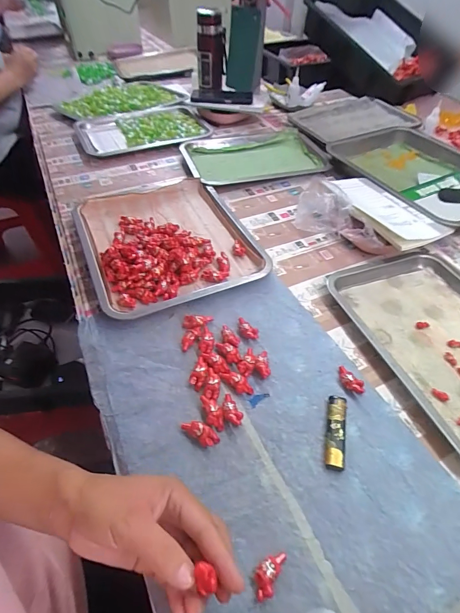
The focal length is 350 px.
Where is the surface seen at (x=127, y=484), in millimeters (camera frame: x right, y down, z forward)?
(-82, 142, 279)

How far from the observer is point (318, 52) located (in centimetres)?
126.5

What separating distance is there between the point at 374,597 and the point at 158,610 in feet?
0.59

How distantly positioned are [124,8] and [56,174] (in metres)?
1.21

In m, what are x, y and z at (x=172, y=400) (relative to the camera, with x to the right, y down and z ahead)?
(-0.068, 0.109, 0.407)

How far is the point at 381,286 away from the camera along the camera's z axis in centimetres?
53.5

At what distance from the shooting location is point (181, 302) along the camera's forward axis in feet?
1.61

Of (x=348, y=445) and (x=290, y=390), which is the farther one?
(x=290, y=390)

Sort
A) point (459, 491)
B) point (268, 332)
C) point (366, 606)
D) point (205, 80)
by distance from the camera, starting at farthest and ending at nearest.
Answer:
point (205, 80) > point (268, 332) > point (459, 491) > point (366, 606)

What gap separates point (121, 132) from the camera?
2.961 ft

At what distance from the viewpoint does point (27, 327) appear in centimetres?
77.2

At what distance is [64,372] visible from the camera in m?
0.71

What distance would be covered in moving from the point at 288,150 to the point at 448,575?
2.653ft

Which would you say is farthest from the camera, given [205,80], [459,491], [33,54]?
[33,54]

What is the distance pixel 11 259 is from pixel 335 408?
183.7 cm

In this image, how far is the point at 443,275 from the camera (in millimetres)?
552

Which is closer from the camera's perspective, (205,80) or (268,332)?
(268,332)

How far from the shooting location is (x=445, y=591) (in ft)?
0.97

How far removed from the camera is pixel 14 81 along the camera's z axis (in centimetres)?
120.3

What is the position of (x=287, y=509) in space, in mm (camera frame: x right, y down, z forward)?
(55, 194, 332)

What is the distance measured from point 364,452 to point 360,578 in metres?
0.11

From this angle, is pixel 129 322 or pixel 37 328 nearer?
pixel 129 322

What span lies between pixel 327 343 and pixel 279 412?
12.1 cm
